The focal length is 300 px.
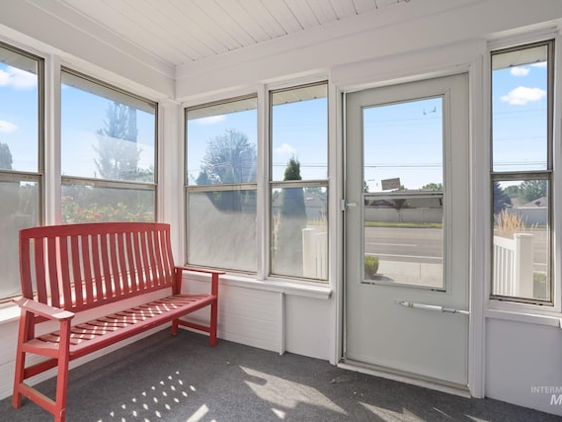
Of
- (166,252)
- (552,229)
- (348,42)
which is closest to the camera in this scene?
(552,229)

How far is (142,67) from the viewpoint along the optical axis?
2.90 metres

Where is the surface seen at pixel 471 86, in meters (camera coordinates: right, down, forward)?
(1.33, -0.87, 2.05)

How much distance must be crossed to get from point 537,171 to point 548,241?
1.58 feet

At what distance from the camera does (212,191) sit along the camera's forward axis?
3.21 metres

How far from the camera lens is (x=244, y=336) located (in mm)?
2849

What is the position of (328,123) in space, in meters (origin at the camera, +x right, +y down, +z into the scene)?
(0.41, -0.76, 2.58)

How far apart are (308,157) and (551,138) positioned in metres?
1.73

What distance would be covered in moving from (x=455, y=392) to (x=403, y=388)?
34cm

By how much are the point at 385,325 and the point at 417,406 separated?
0.57m

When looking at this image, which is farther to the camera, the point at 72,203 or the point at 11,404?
the point at 72,203

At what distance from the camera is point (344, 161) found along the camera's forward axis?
2.53m

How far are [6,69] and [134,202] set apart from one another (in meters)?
1.38

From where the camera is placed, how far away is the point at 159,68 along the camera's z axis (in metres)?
3.06

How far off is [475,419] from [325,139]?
224 centimetres

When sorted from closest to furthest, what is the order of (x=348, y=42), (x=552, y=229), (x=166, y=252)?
(x=552, y=229) → (x=348, y=42) → (x=166, y=252)

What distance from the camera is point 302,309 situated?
2632 mm

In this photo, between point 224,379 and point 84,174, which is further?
point 84,174

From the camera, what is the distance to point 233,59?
2874 mm

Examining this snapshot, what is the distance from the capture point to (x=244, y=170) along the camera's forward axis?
3021 mm

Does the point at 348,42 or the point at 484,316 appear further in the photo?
the point at 348,42

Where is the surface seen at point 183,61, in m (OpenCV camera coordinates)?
(-1.01, -1.55, 3.11)

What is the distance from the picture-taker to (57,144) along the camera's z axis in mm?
2399
